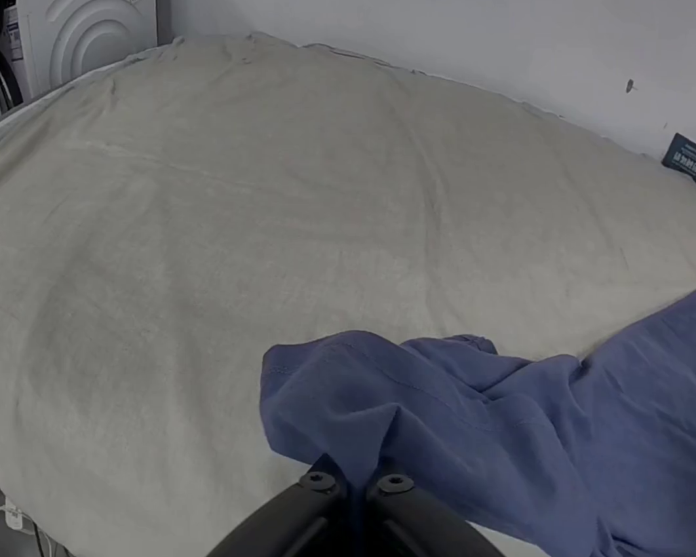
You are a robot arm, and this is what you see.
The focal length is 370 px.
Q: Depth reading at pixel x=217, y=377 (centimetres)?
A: 23.4 cm.
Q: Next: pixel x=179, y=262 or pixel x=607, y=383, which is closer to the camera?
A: Pixel x=607, y=383.
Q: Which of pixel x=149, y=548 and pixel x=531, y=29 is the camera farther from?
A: Pixel x=531, y=29.
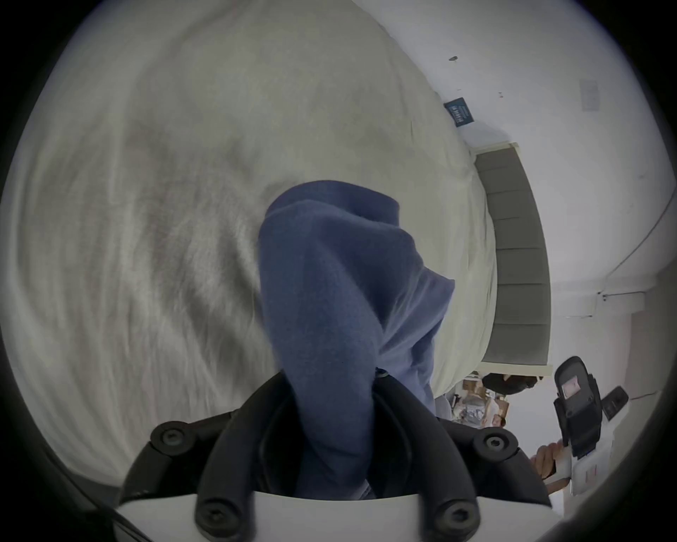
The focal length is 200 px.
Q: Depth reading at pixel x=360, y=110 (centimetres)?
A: 15.2 cm.
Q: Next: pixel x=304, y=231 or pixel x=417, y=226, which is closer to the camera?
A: Pixel x=304, y=231.
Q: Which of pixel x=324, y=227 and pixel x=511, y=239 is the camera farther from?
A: Pixel x=511, y=239.
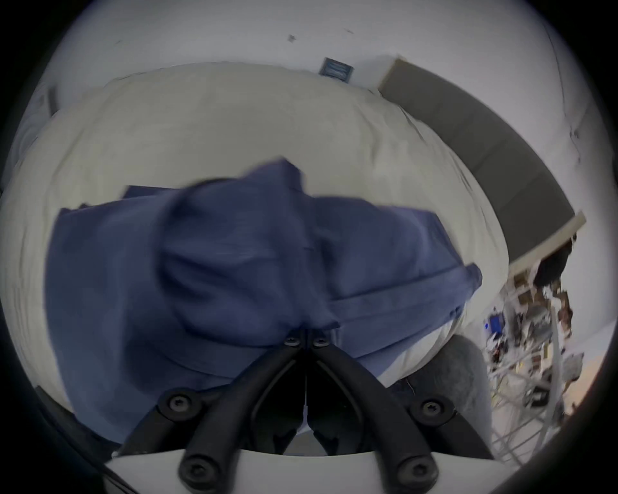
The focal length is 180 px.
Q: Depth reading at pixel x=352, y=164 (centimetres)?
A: 23.1 cm.
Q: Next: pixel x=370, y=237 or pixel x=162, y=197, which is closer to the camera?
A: Pixel x=162, y=197.
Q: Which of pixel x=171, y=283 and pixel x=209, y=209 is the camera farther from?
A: Pixel x=209, y=209.
